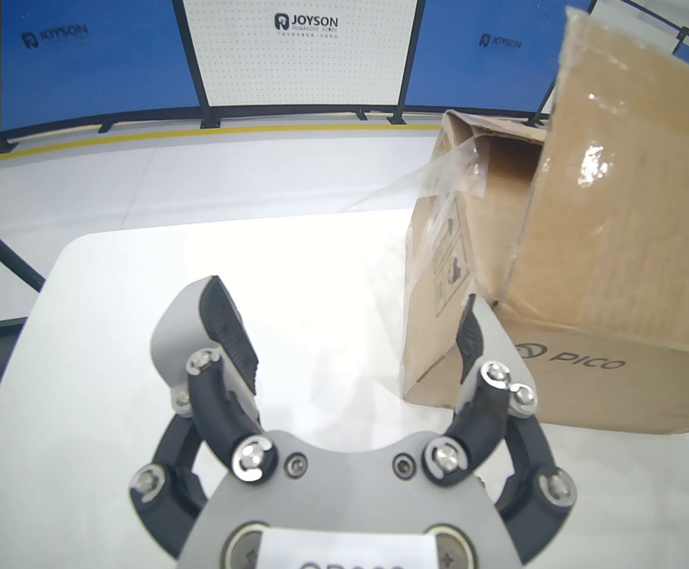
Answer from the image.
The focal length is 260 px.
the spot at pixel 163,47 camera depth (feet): 4.7
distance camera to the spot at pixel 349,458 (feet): 0.2
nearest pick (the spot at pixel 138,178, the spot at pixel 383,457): spot at pixel 383,457
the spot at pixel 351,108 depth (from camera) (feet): 6.7
